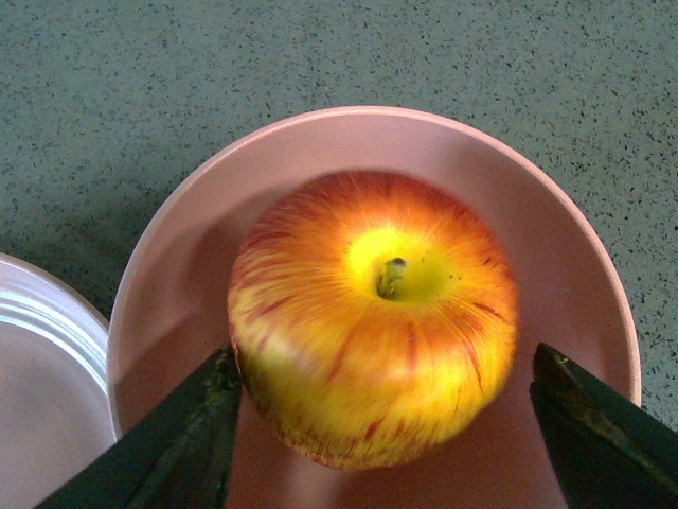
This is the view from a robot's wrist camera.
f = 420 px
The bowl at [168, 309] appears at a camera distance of 4.6 inches.
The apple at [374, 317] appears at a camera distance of 3.4 inches.
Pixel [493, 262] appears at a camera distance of 3.9 inches.
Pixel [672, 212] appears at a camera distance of 7.3 inches.
